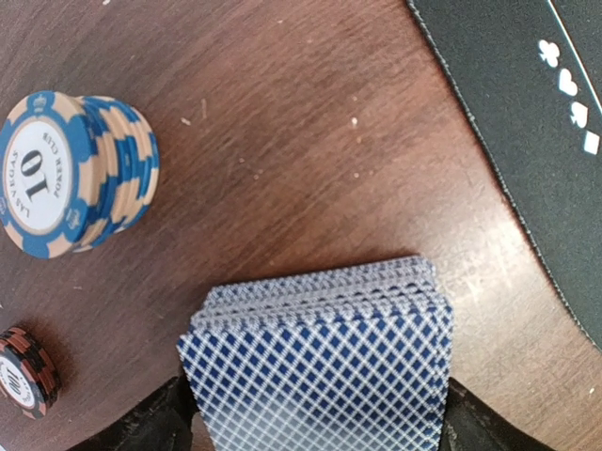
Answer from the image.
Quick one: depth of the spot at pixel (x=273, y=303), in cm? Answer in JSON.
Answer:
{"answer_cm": 7.5}
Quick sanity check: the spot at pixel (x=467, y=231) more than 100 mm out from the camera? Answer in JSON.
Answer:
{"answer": false}
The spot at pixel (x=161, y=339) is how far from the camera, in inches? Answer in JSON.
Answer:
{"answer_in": 3.6}
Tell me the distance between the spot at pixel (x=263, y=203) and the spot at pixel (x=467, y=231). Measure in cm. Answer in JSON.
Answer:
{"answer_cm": 5.7}
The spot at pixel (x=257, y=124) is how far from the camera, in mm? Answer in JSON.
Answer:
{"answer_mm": 78}
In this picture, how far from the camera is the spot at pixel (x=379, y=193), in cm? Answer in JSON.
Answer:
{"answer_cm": 8.1}
